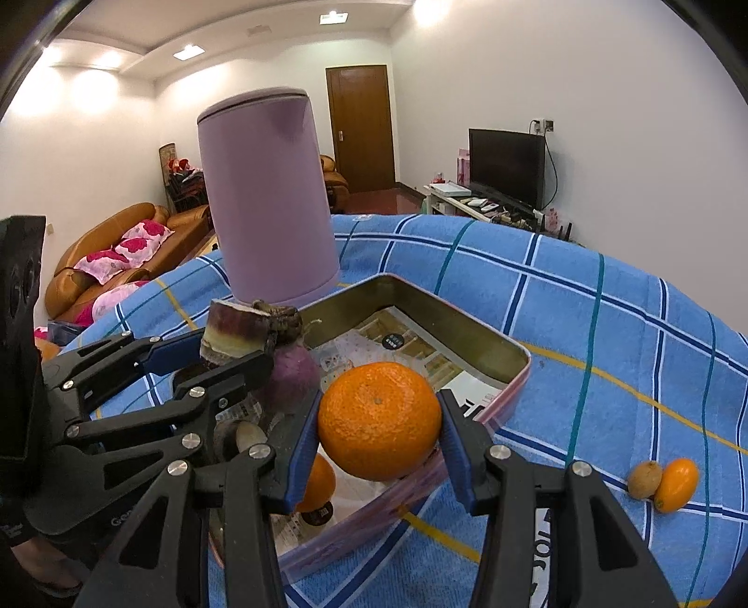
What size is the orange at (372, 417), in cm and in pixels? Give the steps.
Physical size ≈ 4.4 cm
Endpoints: (324, 393), (433, 448)
Size in pixels = sqrt((433 - 324)^2 + (448 - 393)^2) = 122 px
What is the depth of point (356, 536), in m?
0.105
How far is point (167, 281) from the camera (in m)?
0.321
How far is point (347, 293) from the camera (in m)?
0.231
